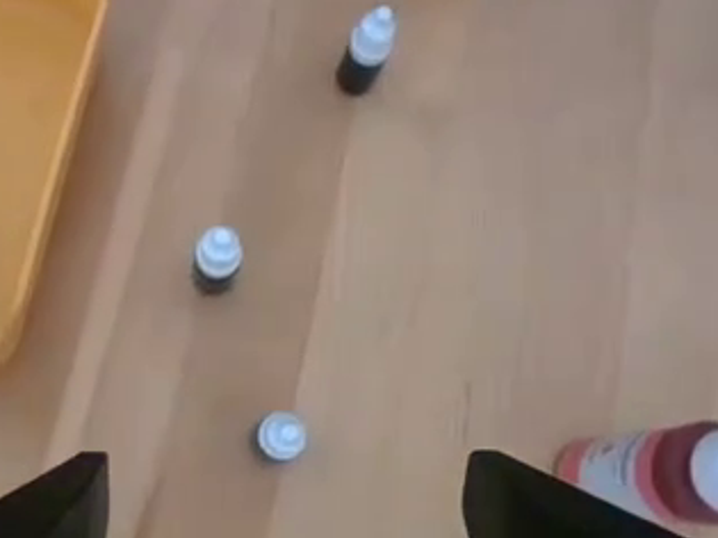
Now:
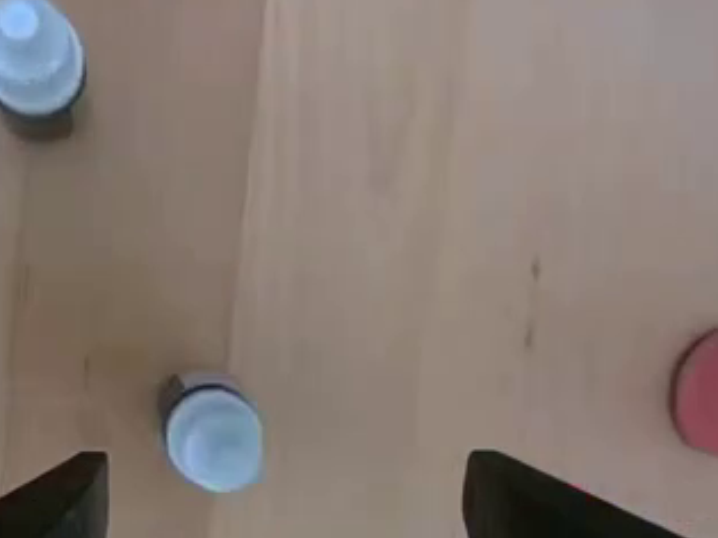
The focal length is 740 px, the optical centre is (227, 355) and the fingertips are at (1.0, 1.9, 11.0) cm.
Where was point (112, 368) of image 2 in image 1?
[229, 413]
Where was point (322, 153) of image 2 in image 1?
[352, 315]
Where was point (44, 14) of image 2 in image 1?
[231, 234]
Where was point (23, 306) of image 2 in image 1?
[188, 375]
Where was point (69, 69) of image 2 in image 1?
[236, 258]
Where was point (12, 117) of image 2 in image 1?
[203, 280]
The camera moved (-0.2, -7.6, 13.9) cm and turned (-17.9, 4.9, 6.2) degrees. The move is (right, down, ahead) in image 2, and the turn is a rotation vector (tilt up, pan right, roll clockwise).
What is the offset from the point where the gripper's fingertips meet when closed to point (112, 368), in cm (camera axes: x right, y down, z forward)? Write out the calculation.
Match in image 1: (229, 413)
Lens distortion: small
Corrected for the turn = (229, 413) rotated by (17.9, -4.9, -6.2) degrees = (158, 182)
Parallax in y = 182 − 368 = -186 px
Pixels from centre = 182 − 355 = -173 px
Depth = (focal length × move down − pixels from centre × move ahead) / parallax = (740 × (-7.6) − (-173) × 13.9) / (-186) = (-5624 − (-2404.7)) / (-186) = -3219.3 / (-186) = 17.3 cm
Right of the camera = (x − centre x) × depth / focal length = (112 − 227) × 17.3 / 740 = -2.7 cm
Down from the camera = (y − centre y) × depth / focal length = (368 − 355) × 17.3 / 740 = 0.3 cm
From the fingertips = (right, down, depth) − fingertips = (-2.7, 0.3, 17.3) − (1.0, 1.9, 11.0) = (-3.7, -1.6, 6.3) cm
Is that point where the fingertips would close? no
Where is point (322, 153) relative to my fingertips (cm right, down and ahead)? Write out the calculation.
Match in image 1: (352, 315)
Lens distortion: small
Corrected for the turn = (352, 315) rotated by (17.9, -4.9, -6.2) degrees = (275, 62)
Parallax in y = 62 − 153 = -91 px
Pixels from centre = 62 − 355 = -293 px
Depth = (focal length × move down − pixels from centre × move ahead) / parallax = (740 × (-7.6) − (-293) × 13.9) / (-91) = (-5624 − (-4072.7)) / (-91) = -1551.3 / (-91) = 17.0 cm
Right of the camera = (x − centre x) × depth / focal length = (322 − 227) × 17.0 / 740 = 2.2 cm
Down from the camera = (y − centre y) × depth / focal length = (153 − 355) × 17.0 / 740 = -4.6 cm
From the fingertips = (right, down, depth) − fingertips = (2.2, -4.6, 17.0) − (1.0, 1.9, 11.0) = (1.2, -6.5, 6.0) cm
Is that point where the fingertips would close? no
